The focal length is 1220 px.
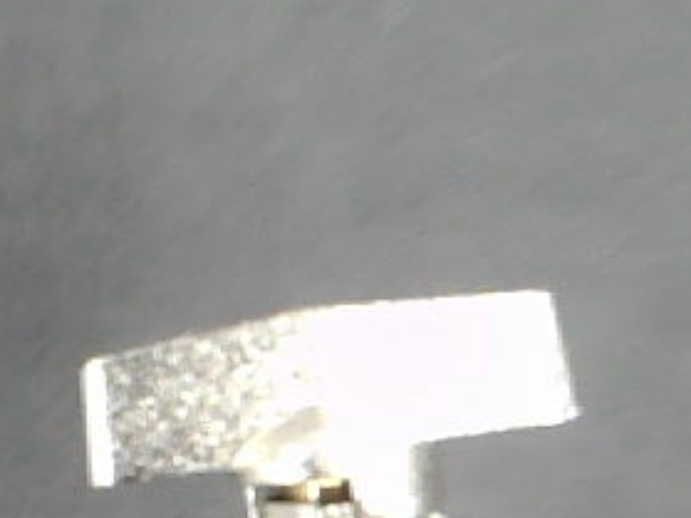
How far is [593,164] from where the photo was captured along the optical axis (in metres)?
0.393

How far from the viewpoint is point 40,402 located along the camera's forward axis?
363mm

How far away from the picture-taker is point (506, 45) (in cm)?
40.1

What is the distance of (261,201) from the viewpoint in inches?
15.11

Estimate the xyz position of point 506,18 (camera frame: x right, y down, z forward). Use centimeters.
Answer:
(5.2, -7.8, 40.4)

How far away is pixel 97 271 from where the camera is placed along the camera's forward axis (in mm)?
374

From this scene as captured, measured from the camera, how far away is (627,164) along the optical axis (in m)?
0.393

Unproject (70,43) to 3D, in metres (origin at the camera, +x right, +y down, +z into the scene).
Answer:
(-0.087, -0.068, 0.393)

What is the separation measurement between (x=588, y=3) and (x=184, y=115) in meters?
0.137

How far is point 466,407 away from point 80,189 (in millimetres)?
283

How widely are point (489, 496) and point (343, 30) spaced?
155mm

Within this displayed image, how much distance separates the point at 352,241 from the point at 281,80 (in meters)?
0.058

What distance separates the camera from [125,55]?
393 mm

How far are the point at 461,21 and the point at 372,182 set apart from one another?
0.204ft

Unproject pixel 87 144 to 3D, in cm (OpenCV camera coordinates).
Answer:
(-8.0, -3.5, 38.4)

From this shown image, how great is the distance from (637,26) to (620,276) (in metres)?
0.085

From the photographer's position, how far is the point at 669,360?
37.8 cm

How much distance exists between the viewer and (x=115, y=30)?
0.395 m
